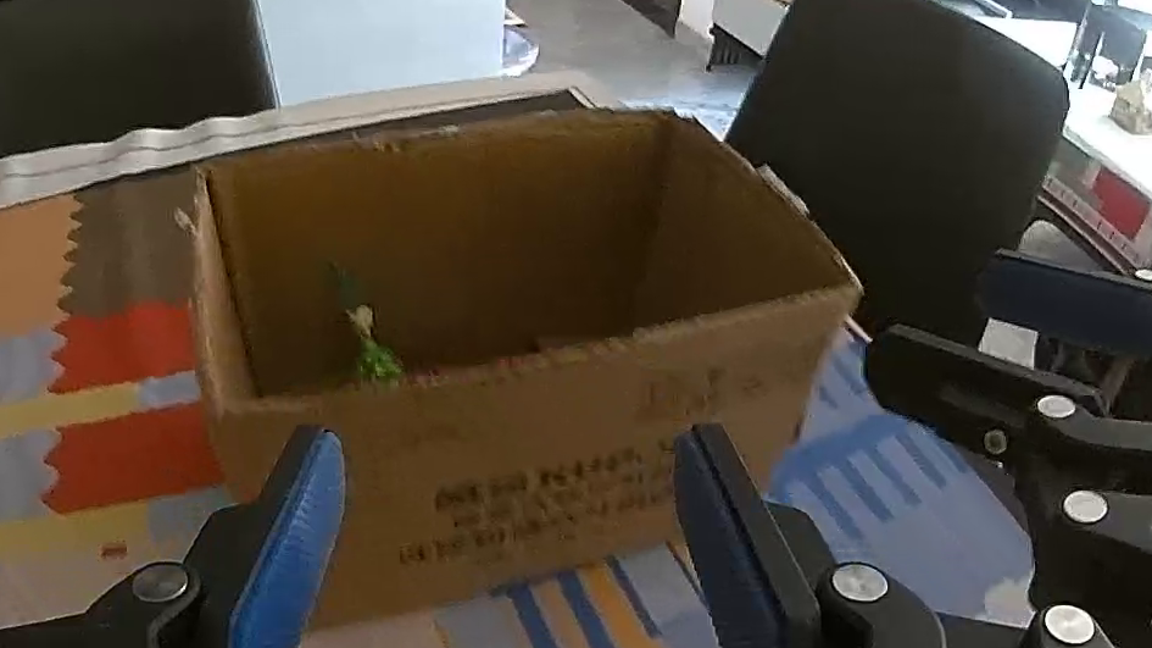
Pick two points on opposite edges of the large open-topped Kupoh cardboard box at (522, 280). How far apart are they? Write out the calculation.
Real size ≈ 20.4 cm
Opposite edges: (504, 120), (557, 569)
Apparent size = √((557 - 504)² + (569 - 120)²) = 452 px
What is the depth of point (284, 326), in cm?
36.6
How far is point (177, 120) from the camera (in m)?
0.733
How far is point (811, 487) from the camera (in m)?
0.366
